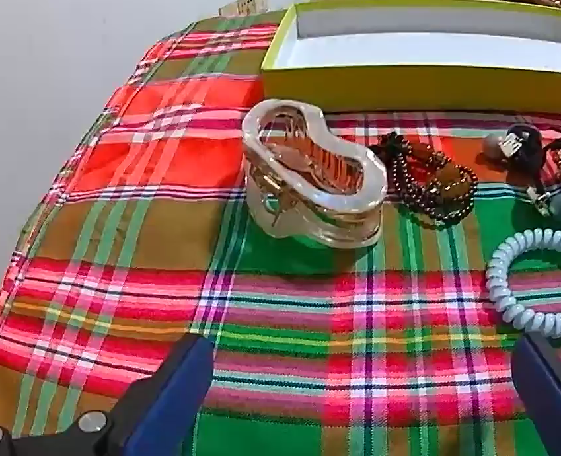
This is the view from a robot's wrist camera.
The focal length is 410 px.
Can you tell me whether pixel (285, 434) or the yellow box seen at (452, 91) is closer to the camera? -> pixel (285, 434)
How far is pixel (529, 159) from me, looking through this camera? Answer in cm. -> About 17.8 cm from the camera.
What's the 3D distance the yellow box seen at (452, 91) to pixel (422, 341)? Answer in cm. -> Straight line: 15.7 cm.
How far into the scene is pixel (154, 435), counting from the camera? Answer in cm. -> Approximately 7.9 cm.
Pixel (252, 409) is it farther from camera than pixel (189, 121)? (Y/N) -> N.
From the camera, how far is pixel (422, 341)? Answer in cm. -> Roughly 13.9 cm.
Distance of pixel (337, 310) from the lens? Answer in cm. -> 15.6 cm, roughly.
